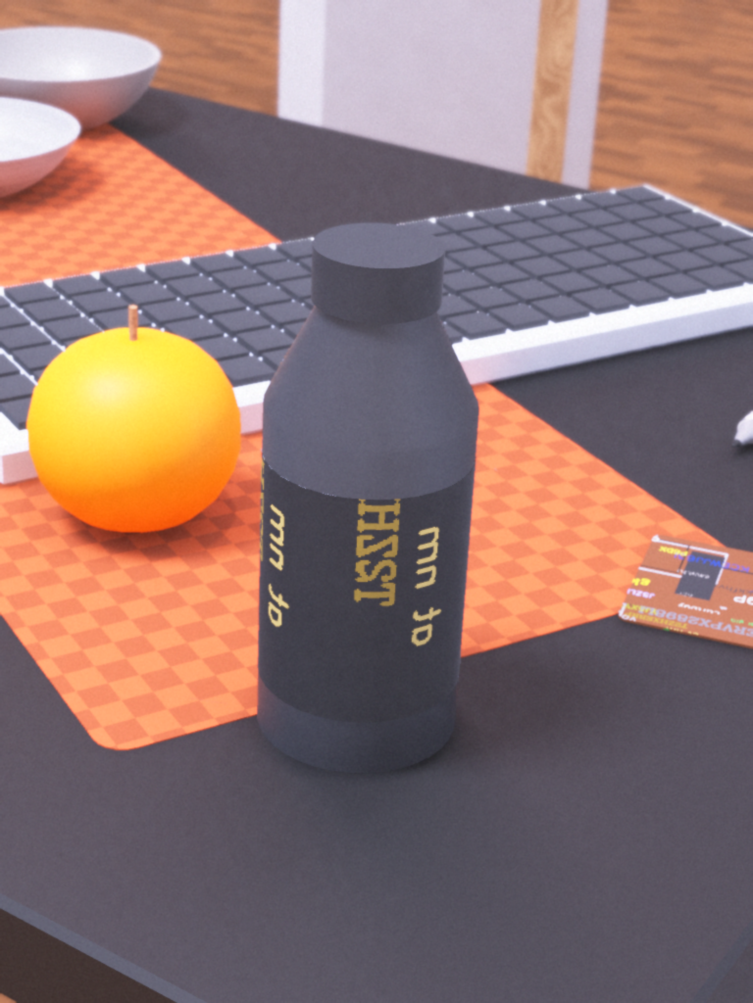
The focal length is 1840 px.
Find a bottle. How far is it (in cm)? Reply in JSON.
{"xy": [366, 510], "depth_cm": 41.6}
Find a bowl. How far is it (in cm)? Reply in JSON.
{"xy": [76, 62], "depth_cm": 95.9}
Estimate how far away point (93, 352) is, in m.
0.53
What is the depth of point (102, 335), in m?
0.54
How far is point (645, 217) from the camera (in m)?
0.78
